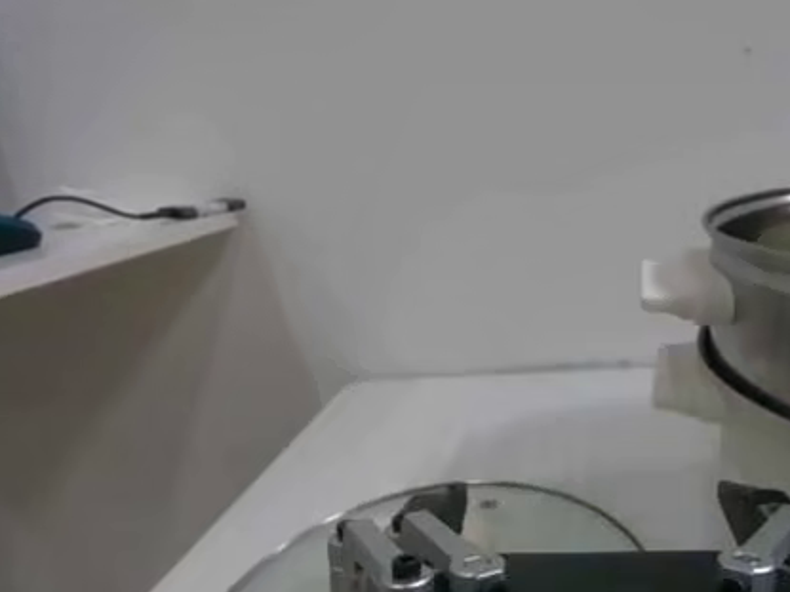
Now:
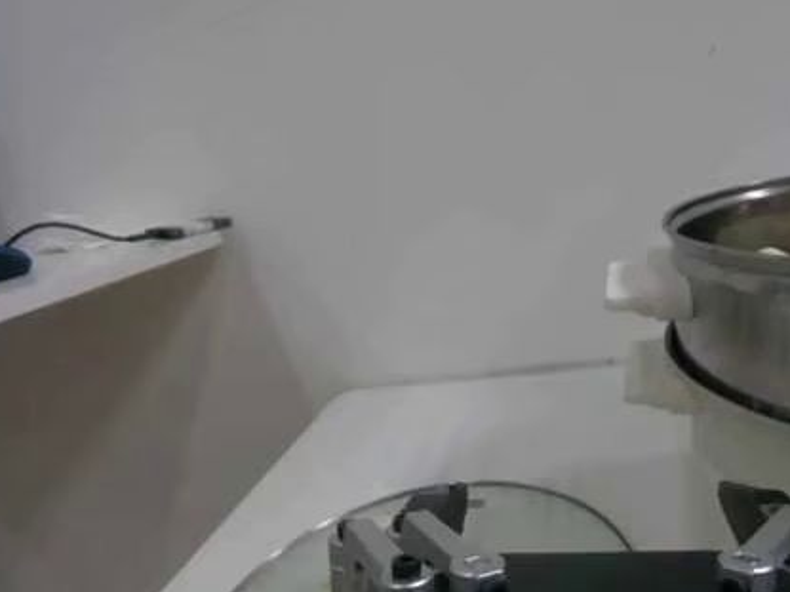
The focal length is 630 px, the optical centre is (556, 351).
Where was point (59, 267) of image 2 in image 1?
[69, 242]
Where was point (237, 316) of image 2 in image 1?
[247, 301]
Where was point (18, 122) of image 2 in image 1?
[33, 93]
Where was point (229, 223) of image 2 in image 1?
[243, 205]
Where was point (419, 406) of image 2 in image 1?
[429, 400]
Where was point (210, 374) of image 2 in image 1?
[217, 358]
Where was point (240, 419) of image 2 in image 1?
[246, 405]
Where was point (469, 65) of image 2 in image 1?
[497, 54]
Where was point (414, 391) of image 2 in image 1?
[424, 384]
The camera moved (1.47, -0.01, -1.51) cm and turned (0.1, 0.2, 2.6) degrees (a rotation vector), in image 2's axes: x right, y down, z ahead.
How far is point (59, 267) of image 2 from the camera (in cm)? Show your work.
Same point in image 1: (69, 242)
Lens distortion: small
With the camera's turn undone = (69, 242) rotated by (-0.1, -0.2, -2.6) degrees = (61, 265)
Disparity in x = 61 - 59 = 2 px, too small to triangulate
Depth by eye ≈ 57.0 cm
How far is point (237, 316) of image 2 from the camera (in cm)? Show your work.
Same point in image 1: (247, 301)
Lens distortion: small
With the camera's turn undone = (247, 301) rotated by (-0.1, -0.2, -2.6) degrees = (242, 316)
Disparity in x = 242 - 237 = 5 px, too small to triangulate
Depth by eye ≈ 76.8 cm
